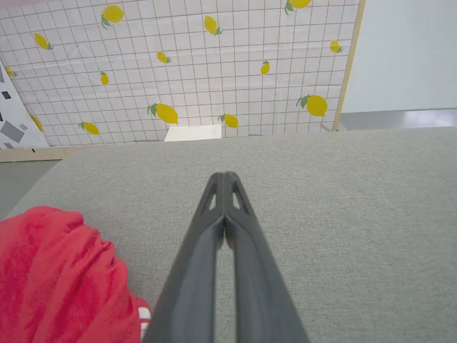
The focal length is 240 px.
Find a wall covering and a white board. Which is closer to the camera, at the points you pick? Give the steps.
Wall covering: at (128, 68), depth ≈ 85.6 cm
White board: at (437, 58), depth ≈ 96.3 cm
Comparison: 85.6 < 96.3
Answer: wall covering
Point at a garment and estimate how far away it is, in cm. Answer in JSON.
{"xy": [35, 289], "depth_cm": 18.6}
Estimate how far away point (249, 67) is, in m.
0.839
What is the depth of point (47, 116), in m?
0.983
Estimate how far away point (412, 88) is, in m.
1.042
